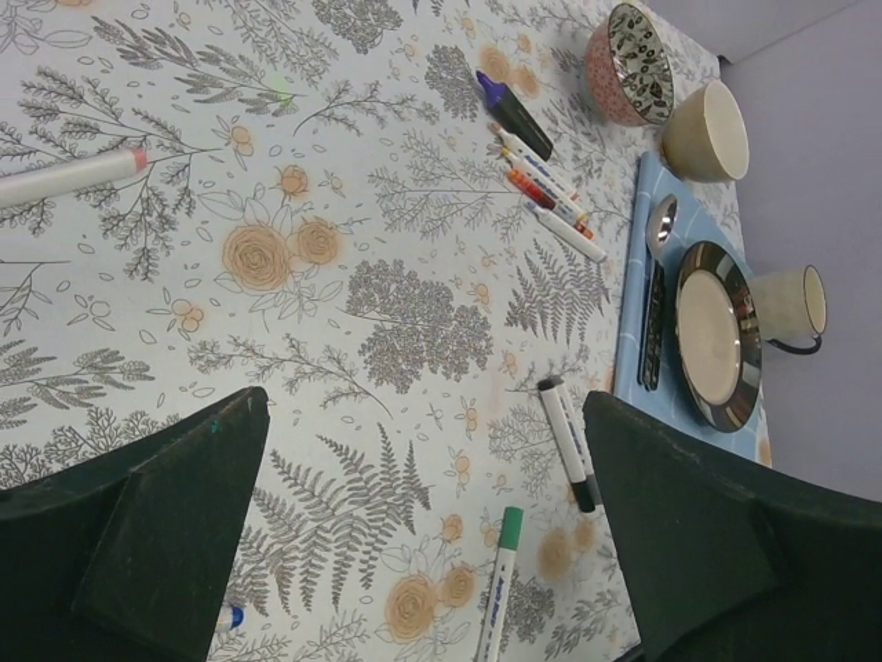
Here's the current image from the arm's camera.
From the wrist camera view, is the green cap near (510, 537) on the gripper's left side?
Nope.
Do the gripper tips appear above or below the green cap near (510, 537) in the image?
Above.
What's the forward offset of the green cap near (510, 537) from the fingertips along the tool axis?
Around 0.059 m.
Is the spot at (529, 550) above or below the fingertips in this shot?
Below.
